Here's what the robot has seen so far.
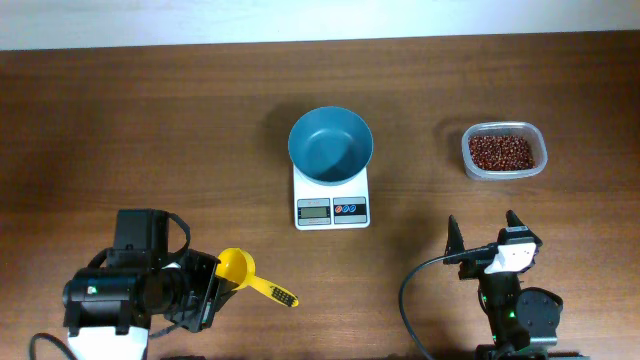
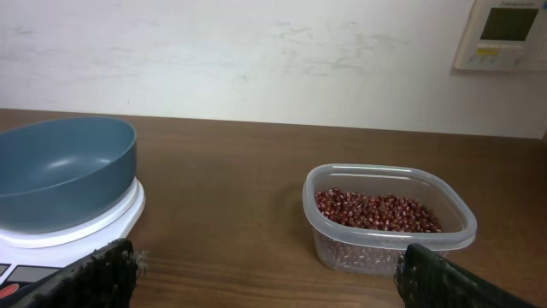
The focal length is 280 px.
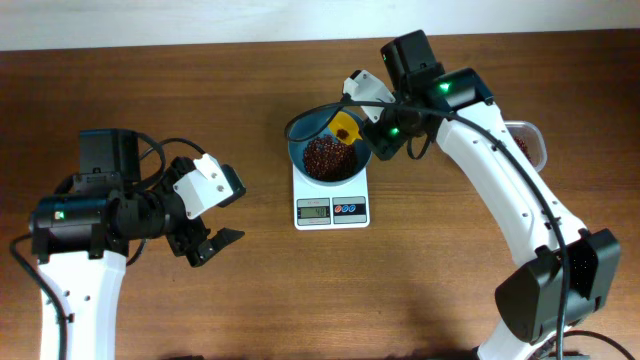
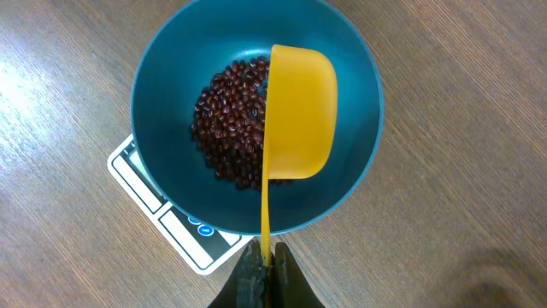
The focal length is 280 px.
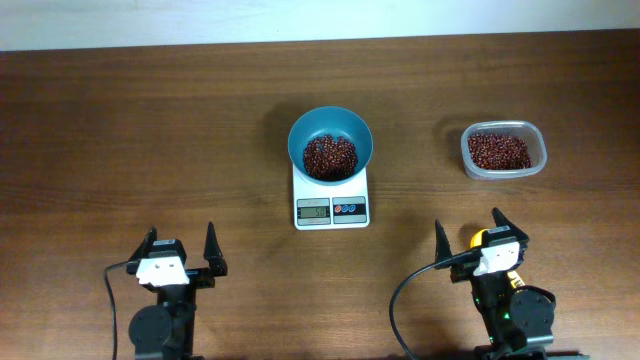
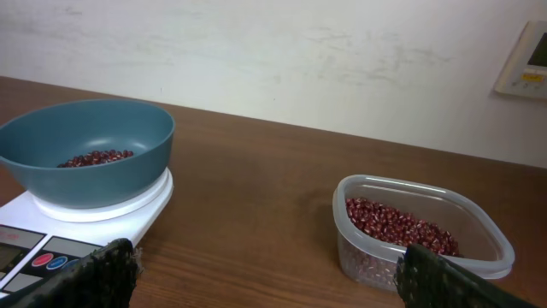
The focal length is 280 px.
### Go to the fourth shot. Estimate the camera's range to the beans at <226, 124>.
242 millimetres

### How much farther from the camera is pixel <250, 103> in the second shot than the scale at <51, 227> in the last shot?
337 millimetres

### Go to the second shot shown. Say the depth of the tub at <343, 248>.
262 millimetres

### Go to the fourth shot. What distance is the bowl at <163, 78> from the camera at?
205 millimetres

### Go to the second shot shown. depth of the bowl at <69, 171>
359 millimetres

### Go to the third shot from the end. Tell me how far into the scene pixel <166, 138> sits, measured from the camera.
212 millimetres

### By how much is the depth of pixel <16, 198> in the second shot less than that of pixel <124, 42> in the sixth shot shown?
378 millimetres

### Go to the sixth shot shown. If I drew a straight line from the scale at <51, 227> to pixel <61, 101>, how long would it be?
444 millimetres

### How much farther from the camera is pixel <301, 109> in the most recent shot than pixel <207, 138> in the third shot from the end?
370 millimetres

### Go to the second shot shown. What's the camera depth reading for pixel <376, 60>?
553 millimetres

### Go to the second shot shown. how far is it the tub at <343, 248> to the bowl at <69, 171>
352 millimetres

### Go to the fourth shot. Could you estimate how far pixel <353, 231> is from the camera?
281 millimetres

